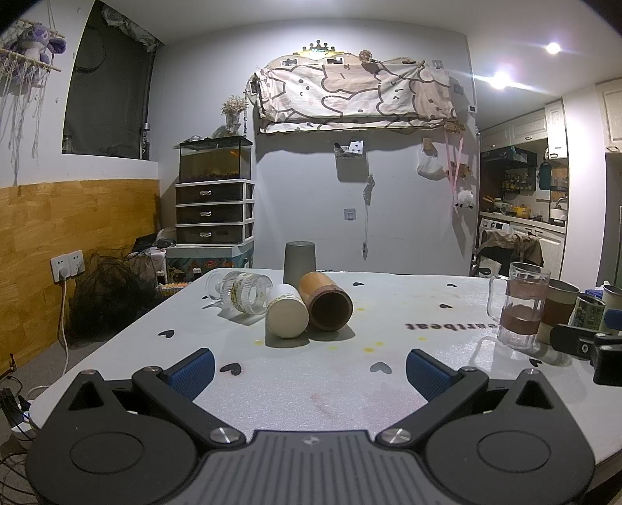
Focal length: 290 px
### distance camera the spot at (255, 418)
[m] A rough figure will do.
~0.26m

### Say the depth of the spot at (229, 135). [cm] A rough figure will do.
~118cm

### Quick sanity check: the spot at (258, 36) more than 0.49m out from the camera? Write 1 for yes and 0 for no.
1

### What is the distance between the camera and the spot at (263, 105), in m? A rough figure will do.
~1.14m

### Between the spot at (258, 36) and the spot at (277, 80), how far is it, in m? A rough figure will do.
~0.34m

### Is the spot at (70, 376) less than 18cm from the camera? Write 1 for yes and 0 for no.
0

